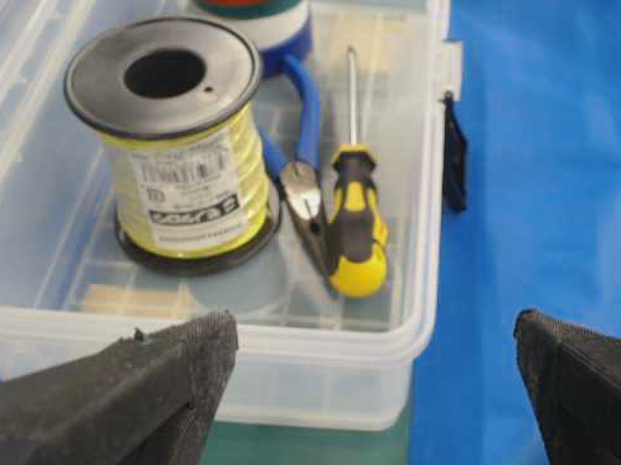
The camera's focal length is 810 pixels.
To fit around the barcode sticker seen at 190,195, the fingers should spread four centimetres.
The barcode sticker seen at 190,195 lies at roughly thirty-four centimetres from the camera.
